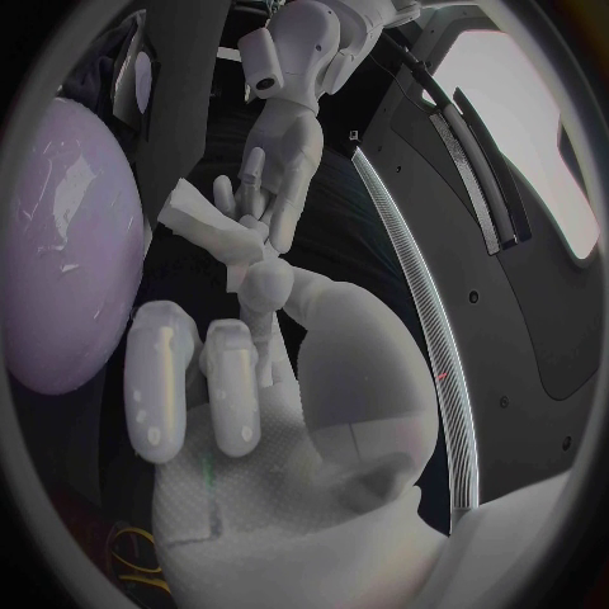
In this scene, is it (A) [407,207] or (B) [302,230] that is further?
(A) [407,207]

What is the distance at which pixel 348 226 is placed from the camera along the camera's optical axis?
4.541 feet

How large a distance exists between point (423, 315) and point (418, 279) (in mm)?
294

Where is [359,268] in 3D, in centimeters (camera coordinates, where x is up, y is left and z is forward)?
(21.5, -44.8, 121.3)

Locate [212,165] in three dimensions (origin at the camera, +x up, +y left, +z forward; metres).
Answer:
(0.735, 0.575, 0.899)

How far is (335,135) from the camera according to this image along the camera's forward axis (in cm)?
231.8

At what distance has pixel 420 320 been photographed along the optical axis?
1300 mm

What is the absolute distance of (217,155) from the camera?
957 millimetres

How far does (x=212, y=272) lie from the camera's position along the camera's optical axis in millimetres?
669

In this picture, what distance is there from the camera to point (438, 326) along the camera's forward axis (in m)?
1.162

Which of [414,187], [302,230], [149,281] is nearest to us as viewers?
[149,281]

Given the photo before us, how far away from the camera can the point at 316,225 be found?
3.884 ft

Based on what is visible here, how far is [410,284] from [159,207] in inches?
71.66

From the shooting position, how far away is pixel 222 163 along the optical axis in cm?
94.6

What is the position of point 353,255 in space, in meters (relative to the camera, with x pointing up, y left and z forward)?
(0.297, -0.410, 1.242)

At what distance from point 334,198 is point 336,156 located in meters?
1.225

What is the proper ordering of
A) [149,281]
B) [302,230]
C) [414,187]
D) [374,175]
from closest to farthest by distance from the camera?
[149,281] < [302,230] < [414,187] < [374,175]

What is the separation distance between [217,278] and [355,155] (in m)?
3.060

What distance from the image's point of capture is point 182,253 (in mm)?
633

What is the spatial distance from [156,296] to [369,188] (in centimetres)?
254.6

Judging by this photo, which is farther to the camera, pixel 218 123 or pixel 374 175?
pixel 374 175

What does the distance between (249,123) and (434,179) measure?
2.028 metres

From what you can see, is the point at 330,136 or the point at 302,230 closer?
the point at 302,230
